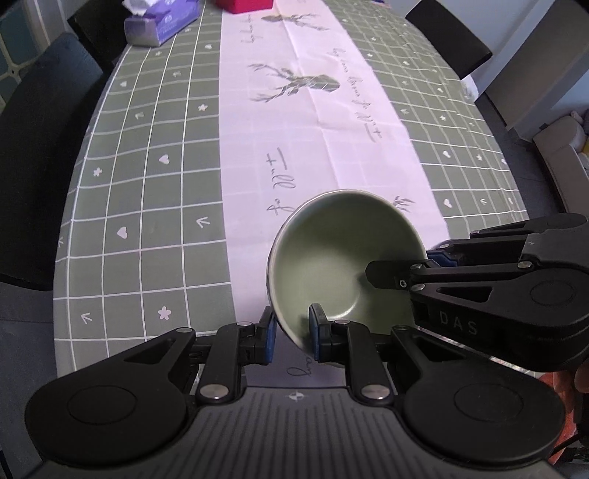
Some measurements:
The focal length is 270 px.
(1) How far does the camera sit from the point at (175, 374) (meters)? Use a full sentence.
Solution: The range from the camera to the point at (175, 374) is 0.069 meters.
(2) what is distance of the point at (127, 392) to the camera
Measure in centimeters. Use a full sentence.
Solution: The point at (127, 392) appears at a camera distance of 5.2 centimeters.
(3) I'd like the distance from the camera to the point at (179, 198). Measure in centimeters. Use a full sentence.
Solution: The point at (179, 198) appears at a camera distance of 29.6 centimeters.
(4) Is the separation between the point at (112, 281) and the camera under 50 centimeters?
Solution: Yes
